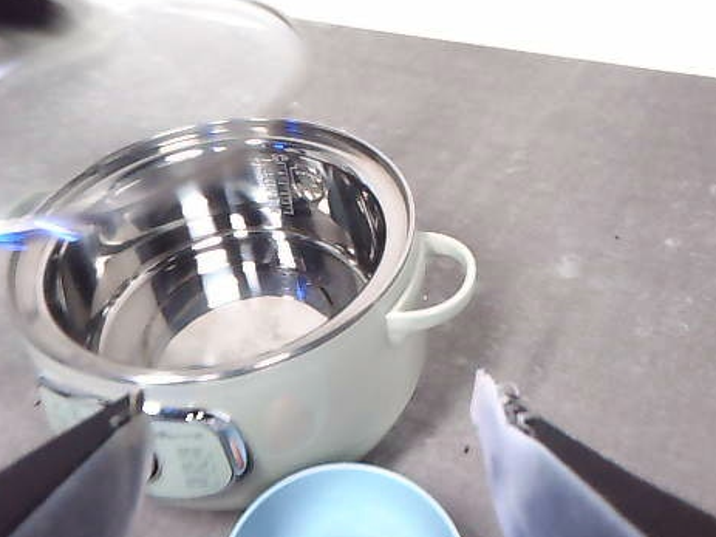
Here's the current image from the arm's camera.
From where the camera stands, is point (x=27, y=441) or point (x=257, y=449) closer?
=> point (x=257, y=449)
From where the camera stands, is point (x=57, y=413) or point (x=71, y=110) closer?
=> point (x=57, y=413)
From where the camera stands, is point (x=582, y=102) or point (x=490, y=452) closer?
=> point (x=490, y=452)
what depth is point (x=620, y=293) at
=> 0.526m
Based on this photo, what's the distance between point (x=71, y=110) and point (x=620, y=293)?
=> 0.622m
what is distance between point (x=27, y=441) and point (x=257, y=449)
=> 0.204m
